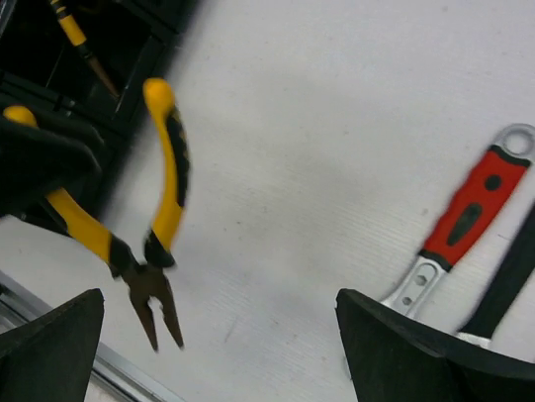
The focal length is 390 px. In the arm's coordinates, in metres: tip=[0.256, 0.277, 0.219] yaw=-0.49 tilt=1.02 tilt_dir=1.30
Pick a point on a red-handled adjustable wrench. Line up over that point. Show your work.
Red-handled adjustable wrench: at (488, 188)
Spot straight below the gripper: (302, 296)
Error right in the picture ~ 0.153 m
Error up in the picture ~ 0.084 m
Picture right, in the arm's axes = (cos(yaw), sin(yaw)) = (cos(-0.49), sin(-0.49)) = (0.882, -0.471)
Picture up, in the arm's axes = (-sin(yaw), cos(yaw)) = (0.471, 0.882)
Move = error right * picture right + error up * picture up = 0.153 * (0.882, -0.471) + 0.084 * (0.471, 0.882) = (0.175, 0.002) m
New position = tip + move = (0.256, 0.277) + (0.175, 0.002) = (0.431, 0.279) m
Length of the move = sqrt(0.175**2 + 0.002**2) = 0.175 m
Lined up already (within 0.02 m)? 0.175 >= 0.02, so no
